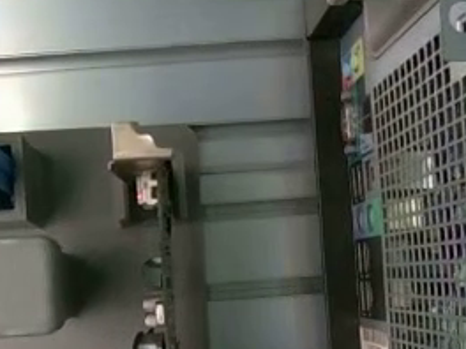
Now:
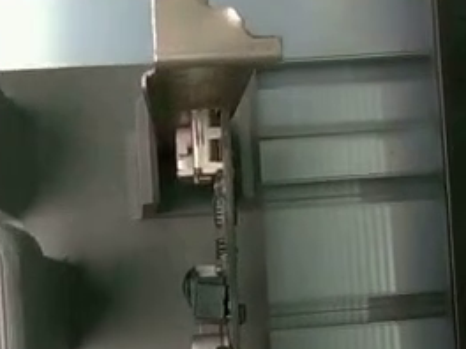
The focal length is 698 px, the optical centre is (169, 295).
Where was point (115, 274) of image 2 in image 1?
[104, 263]
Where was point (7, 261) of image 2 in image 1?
[47, 251]
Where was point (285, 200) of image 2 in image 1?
[217, 214]
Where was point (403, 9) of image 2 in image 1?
[295, 88]
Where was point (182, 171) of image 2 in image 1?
[139, 201]
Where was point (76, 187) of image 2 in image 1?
[78, 207]
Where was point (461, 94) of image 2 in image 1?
[328, 146]
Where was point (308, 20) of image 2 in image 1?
[231, 95]
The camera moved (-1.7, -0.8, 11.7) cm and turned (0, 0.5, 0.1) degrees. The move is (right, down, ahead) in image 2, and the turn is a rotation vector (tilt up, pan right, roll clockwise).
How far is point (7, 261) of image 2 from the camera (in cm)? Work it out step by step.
Same point in image 1: (47, 251)
Lens distortion: small
Without the rotation = (47, 251) rotated by (0, -0.5, -0.1) degrees = (41, 251)
Parallax in x = 41 - 7 = 34 px
Pixels from centre = 41 - 169 = -128 px
Depth = (focal length * move right - pixels from centre * move ahead) / parallax = (698 * (-1.7) - (-128) * 11.7) / 34 = (-1186.6 - (-1497.6)) / 34 = 311 / 34 = 9.1 cm
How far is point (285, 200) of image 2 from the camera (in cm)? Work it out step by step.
Same point in image 1: (217, 214)
Lens distortion: small
Without the rotation = (217, 214) rotated by (0, -0.5, -0.1) degrees = (211, 214)
Parallax in x = 211 - 285 = -74 px
Pixels from centre = 211 - 169 = 42 px
Depth = (focal length * move right - pixels from centre * move ahead) / parallax = (698 * (-1.7) - 42 * 11.7) / (-74) = (-1186.6 - 491.4) / (-74) = -1678 / (-74) = 22.7 cm
